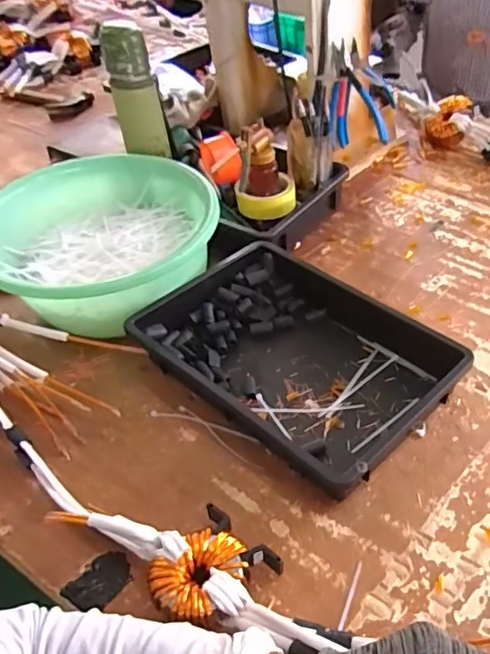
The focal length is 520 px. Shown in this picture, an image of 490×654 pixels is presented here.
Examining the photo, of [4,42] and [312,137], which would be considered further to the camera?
[4,42]

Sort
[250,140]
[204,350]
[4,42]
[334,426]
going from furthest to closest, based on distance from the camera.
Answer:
[4,42]
[250,140]
[204,350]
[334,426]

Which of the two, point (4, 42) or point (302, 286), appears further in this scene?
point (4, 42)

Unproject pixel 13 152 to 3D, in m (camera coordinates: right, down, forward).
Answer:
(-0.428, -0.308, 1.238)

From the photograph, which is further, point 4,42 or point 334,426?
point 4,42

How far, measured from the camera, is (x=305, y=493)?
546 mm

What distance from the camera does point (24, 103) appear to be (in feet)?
4.592

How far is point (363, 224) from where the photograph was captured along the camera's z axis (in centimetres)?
93.2

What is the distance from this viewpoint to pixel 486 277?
792 millimetres

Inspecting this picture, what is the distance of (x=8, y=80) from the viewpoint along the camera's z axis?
1437 millimetres

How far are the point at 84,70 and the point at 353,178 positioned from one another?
2.568ft

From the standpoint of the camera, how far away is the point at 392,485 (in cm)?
53.2

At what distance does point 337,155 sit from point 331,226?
16.6 cm

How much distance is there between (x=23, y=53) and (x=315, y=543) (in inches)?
52.88

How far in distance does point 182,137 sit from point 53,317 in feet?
1.550

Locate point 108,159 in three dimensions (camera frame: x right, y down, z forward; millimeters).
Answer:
(-186, -227, 908)

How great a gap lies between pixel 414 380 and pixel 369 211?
0.404 m

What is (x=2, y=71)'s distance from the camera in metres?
1.470

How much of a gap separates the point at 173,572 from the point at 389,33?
4.146 ft

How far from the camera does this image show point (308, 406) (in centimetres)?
63.2

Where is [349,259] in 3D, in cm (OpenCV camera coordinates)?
(17.4, -9.9, 86.4)

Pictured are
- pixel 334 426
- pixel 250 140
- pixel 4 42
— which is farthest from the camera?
pixel 4 42

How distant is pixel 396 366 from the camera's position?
0.661 metres
